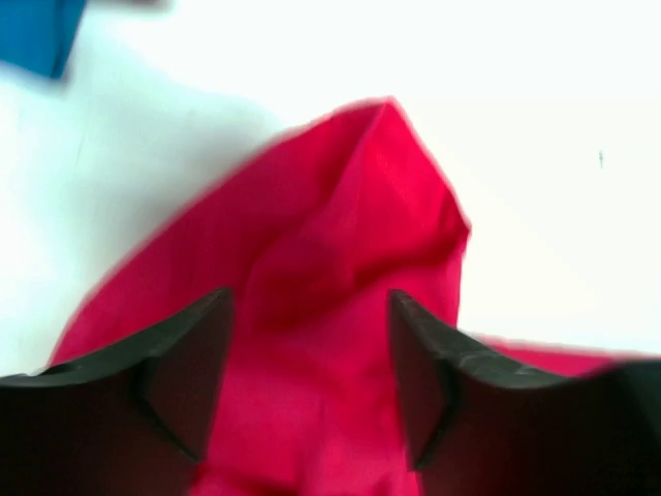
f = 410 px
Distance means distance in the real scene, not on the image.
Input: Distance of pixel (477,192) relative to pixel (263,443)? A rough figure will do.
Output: 182 millimeters.
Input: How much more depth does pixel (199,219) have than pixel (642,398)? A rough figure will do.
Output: 163 millimeters.
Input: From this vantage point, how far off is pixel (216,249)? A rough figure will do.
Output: 201 millimeters.
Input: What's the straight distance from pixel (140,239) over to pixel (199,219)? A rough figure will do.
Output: 31 millimeters.
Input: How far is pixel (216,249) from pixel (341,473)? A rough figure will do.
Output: 160 millimeters.
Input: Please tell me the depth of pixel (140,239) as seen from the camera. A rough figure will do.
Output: 199 millimeters.
